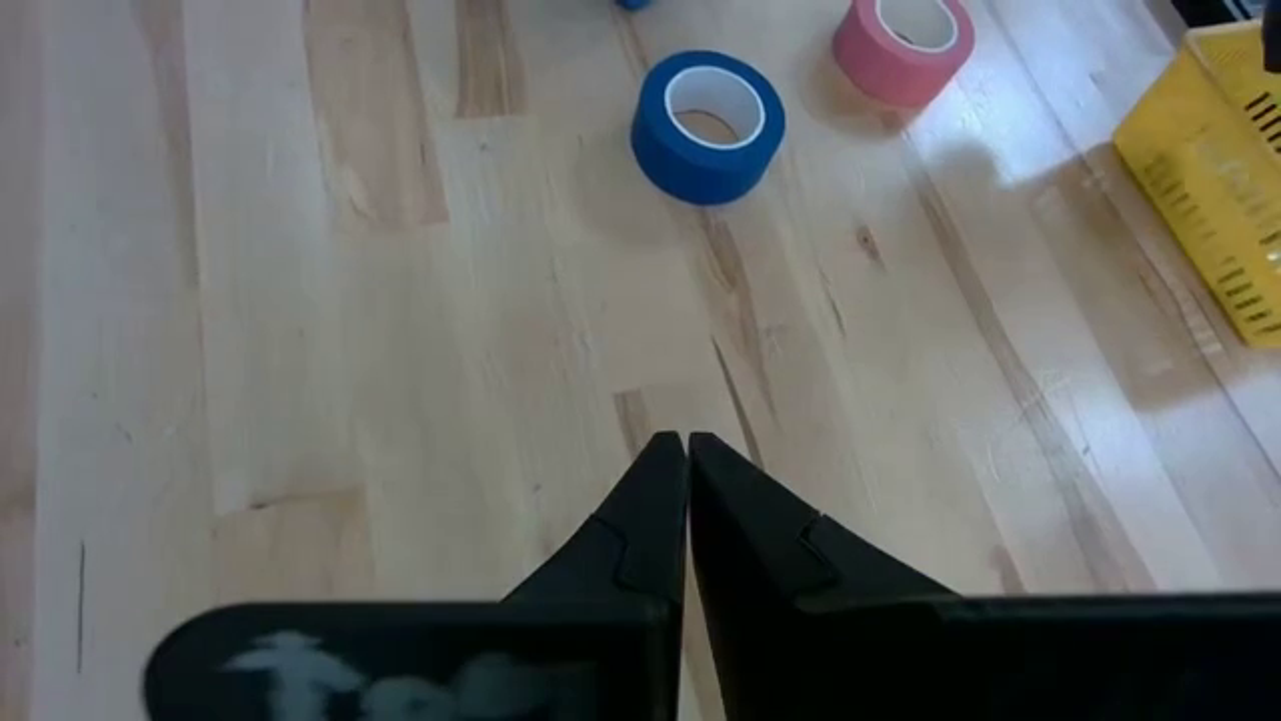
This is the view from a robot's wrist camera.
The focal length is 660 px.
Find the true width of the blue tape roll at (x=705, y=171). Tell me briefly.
Maybe 5.7 centimeters.

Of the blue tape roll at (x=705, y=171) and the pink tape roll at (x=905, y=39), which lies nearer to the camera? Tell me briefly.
Closer: the blue tape roll

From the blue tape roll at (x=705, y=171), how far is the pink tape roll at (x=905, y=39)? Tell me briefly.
Straight line: 14.8 centimeters.

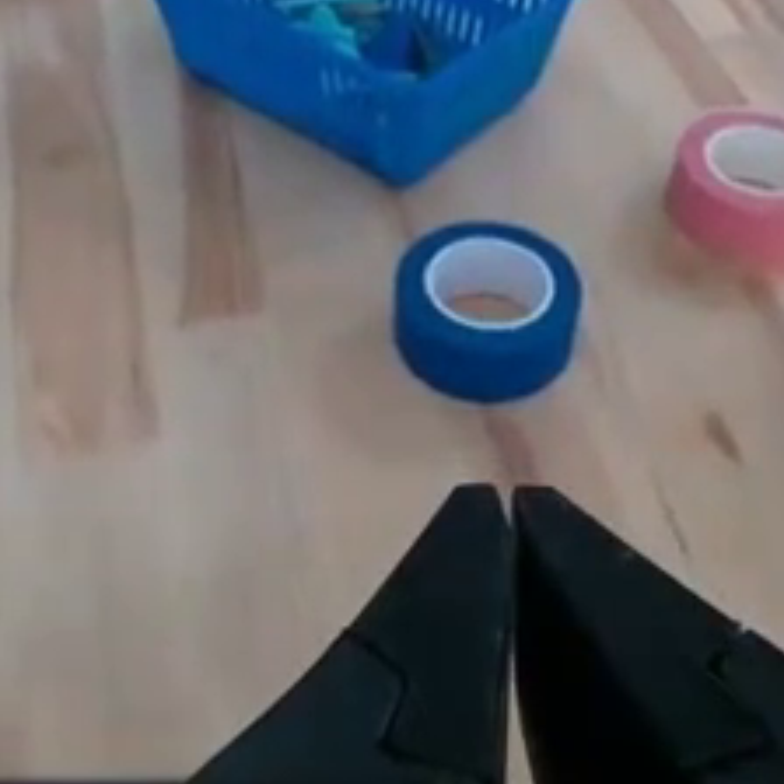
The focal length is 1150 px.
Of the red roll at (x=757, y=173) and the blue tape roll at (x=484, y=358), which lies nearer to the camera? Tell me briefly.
Closer: the blue tape roll

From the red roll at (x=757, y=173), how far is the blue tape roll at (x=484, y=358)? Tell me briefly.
Straight line: 15.7 centimeters.

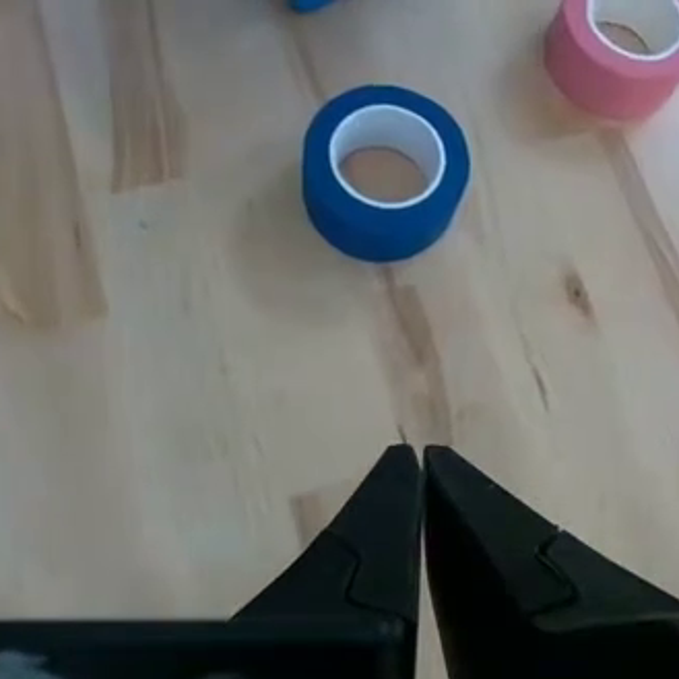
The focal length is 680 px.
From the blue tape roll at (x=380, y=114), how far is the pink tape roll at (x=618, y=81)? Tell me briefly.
Straight line: 9.9 centimeters.

